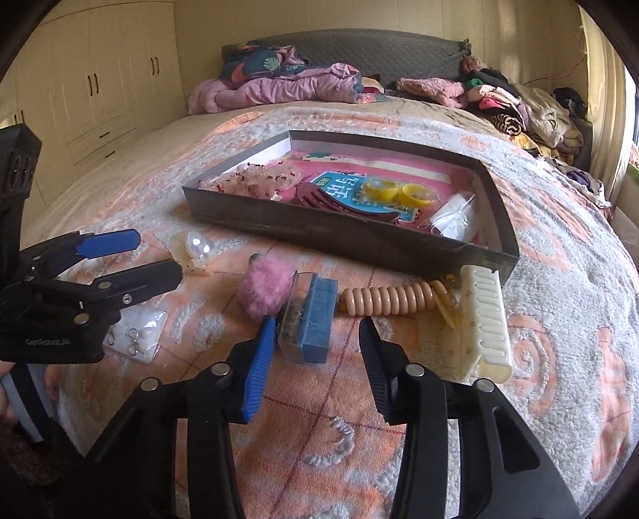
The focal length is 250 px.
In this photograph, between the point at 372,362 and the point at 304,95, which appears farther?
the point at 304,95

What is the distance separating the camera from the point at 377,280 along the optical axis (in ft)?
0.535

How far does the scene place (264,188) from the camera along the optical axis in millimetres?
212

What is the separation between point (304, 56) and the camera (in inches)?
58.01

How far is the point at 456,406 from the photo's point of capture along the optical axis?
0.201 feet

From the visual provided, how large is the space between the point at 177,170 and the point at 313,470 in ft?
1.544

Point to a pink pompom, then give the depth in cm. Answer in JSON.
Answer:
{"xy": [266, 290], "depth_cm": 12.8}

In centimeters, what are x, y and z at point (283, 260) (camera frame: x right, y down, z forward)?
(-2.5, -0.1, 18.1)

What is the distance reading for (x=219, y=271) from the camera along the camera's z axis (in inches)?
6.95

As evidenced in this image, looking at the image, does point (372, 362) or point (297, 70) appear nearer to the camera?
point (372, 362)

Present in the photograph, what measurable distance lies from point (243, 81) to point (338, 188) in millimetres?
1372

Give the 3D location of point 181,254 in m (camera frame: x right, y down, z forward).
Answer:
(-0.097, -0.005, 0.157)

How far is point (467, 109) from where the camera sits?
116.0 cm

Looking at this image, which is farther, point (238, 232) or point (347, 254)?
point (238, 232)

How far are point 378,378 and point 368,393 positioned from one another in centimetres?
4.1

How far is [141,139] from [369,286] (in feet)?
4.810

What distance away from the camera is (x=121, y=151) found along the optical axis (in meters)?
0.845

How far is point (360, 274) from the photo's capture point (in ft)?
0.551
